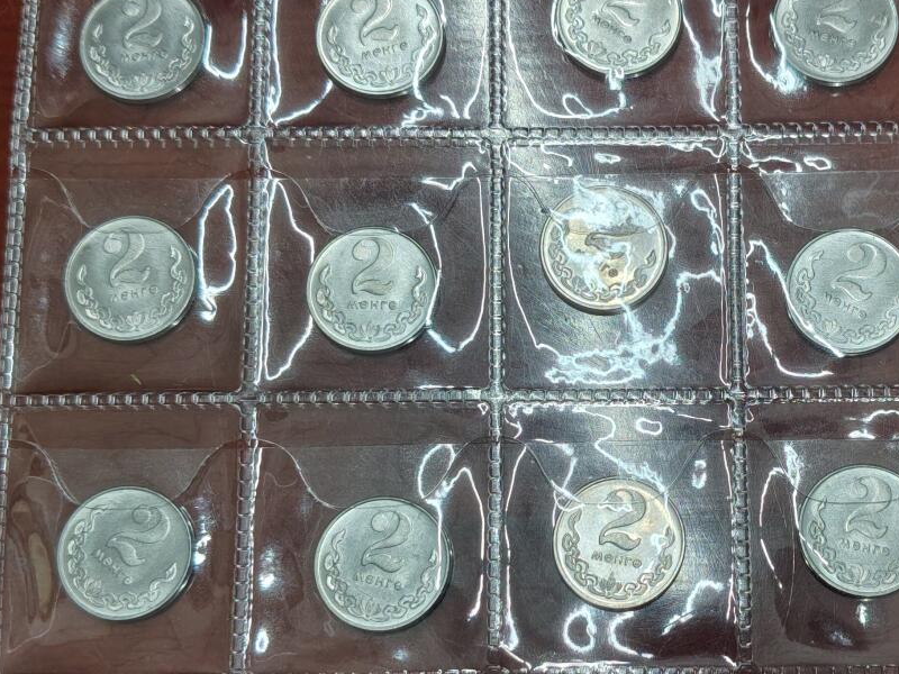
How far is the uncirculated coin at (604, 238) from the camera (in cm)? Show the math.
Endpoints: (604, 184), (604, 312)
Actual span ≈ 2.0 cm
Span in the image = 312 − 184 = 128 px
Focal length ≈ 1520 px
Depth = focal length × actual span ÷ span in the image = 1520 × 2.0 ÷ 128 = 23.8 cm
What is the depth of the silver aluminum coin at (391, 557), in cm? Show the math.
Endpoints: (313, 563), (451, 563)
Actual span ≈ 2.0 cm
Span in the image = 451 − 313 = 138 px
Depth = focal length × actual span ÷ span in the image = 1520 × 2.0 ÷ 138 = 22.0 cm
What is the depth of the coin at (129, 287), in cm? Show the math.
Endpoints: (62, 279), (196, 279)
Actual span ≈ 2.0 cm
Span in the image = 196 − 62 = 134 px
Depth = focal length × actual span ÷ span in the image = 1520 × 2.0 ÷ 134 = 22.7 cm
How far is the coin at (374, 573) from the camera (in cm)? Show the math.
Endpoints: (313, 563), (451, 563)
Actual span ≈ 2.0 cm
Span in the image = 451 − 313 = 138 px
Depth = focal length × actual span ÷ span in the image = 1520 × 2.0 ÷ 138 = 22.0 cm
